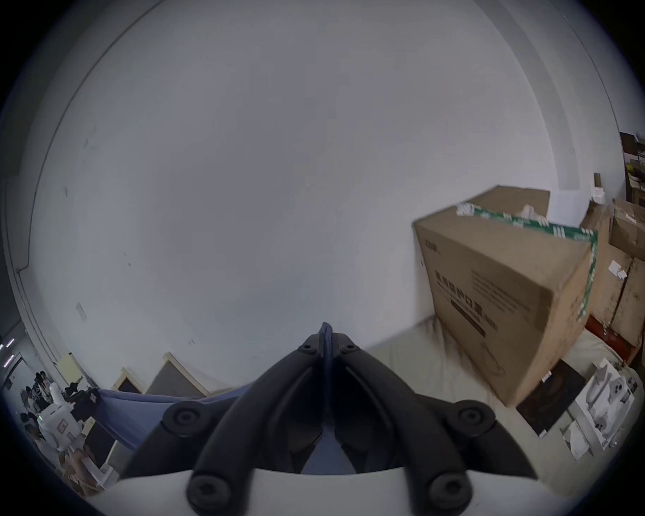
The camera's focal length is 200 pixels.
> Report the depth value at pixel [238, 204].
66.5 centimeters.
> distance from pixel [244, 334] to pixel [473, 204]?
My estimate is 114.2 centimeters.
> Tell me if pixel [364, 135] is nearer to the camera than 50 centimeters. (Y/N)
N
